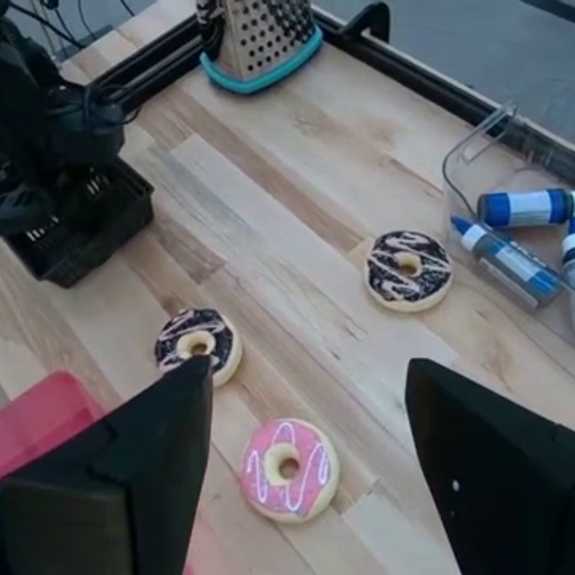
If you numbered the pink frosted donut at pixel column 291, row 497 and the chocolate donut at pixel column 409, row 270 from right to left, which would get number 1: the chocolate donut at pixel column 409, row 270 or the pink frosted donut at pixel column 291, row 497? The chocolate donut
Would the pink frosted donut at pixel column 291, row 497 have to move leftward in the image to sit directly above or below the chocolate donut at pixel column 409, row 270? No
